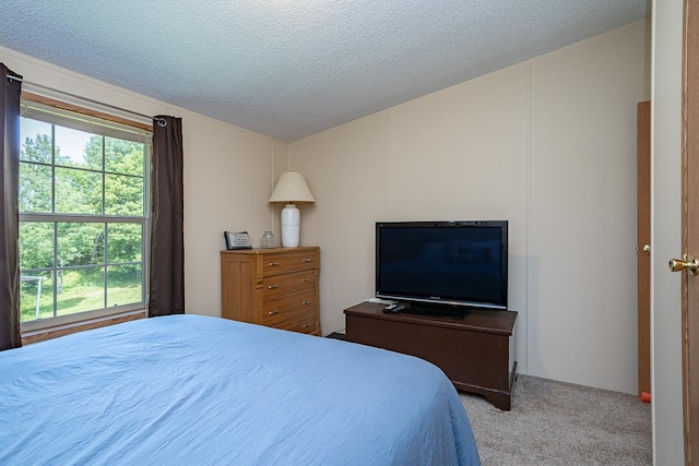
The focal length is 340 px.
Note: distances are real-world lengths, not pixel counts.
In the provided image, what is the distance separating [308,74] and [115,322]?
2.23m

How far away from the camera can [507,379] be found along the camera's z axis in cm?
217

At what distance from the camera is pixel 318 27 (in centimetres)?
197

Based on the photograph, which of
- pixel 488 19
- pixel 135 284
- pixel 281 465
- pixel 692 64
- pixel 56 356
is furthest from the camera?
pixel 135 284

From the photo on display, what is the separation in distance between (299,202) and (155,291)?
5.82ft

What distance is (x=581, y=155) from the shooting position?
8.21ft

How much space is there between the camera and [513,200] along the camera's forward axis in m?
2.74

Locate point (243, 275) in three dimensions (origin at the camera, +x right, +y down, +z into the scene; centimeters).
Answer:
(-93, 37, 293)

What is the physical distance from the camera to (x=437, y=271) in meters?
2.68

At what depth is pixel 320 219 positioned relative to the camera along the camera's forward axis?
371 cm

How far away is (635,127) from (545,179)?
2.05 feet

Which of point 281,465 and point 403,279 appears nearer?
point 281,465

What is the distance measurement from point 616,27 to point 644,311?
1961mm

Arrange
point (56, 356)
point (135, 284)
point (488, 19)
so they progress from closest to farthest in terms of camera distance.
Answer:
point (56, 356), point (488, 19), point (135, 284)

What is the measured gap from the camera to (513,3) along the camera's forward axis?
6.44 feet

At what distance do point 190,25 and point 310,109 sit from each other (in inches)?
52.9

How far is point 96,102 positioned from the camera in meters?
2.21

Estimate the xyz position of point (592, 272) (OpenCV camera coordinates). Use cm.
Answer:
(179, 29, 248)

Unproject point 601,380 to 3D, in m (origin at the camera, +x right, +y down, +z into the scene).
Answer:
(1.83, 1.07, 2.45)

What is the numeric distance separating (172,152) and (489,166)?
8.30 ft

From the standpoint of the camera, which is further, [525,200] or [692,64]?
[525,200]

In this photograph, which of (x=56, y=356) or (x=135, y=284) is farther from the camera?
(x=135, y=284)

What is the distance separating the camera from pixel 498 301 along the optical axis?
245 centimetres
